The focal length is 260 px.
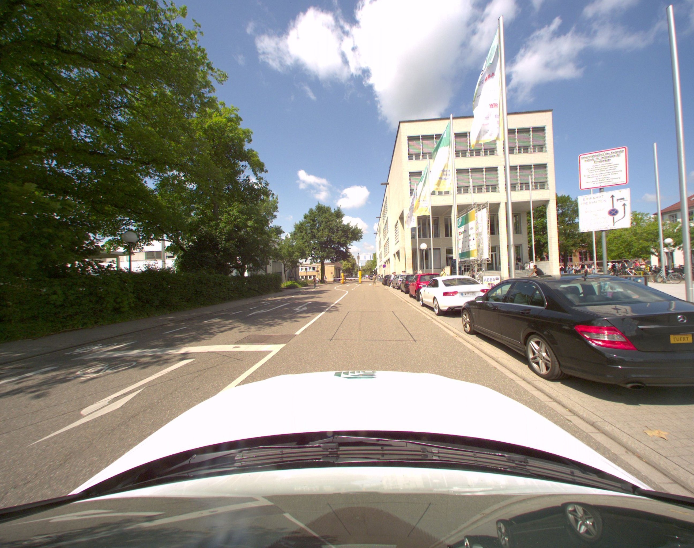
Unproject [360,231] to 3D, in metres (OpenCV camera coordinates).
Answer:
(2.05, -9.88, 62.83)

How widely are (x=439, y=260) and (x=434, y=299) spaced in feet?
90.3

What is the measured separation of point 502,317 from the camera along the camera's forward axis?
4.79 meters

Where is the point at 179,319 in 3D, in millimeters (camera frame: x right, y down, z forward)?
(-7702, 2097, 11607)

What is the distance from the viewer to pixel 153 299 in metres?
12.2

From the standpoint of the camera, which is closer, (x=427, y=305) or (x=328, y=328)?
(x=328, y=328)

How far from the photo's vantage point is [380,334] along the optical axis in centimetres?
693

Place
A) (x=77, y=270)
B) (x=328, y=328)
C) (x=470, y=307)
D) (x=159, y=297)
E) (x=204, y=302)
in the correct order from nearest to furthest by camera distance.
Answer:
1. (x=470, y=307)
2. (x=328, y=328)
3. (x=77, y=270)
4. (x=159, y=297)
5. (x=204, y=302)

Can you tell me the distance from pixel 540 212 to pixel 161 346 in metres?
78.5

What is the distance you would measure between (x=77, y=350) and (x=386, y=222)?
53990 millimetres

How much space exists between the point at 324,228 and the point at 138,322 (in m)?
46.6

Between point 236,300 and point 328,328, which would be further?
point 236,300

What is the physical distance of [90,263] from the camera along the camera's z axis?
10.2 metres

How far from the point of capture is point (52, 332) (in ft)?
27.6

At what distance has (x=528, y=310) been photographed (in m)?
4.03

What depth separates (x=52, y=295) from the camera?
837 cm

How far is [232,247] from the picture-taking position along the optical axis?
62.0 feet

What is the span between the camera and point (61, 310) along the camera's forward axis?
877cm

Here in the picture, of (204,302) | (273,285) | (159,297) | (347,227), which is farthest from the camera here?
(347,227)

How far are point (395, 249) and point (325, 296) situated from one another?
2310 cm

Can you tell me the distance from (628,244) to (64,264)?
39307 mm

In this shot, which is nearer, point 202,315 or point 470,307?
point 470,307

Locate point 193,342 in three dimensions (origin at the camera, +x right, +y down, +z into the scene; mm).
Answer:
(-4199, 1838, 6899)
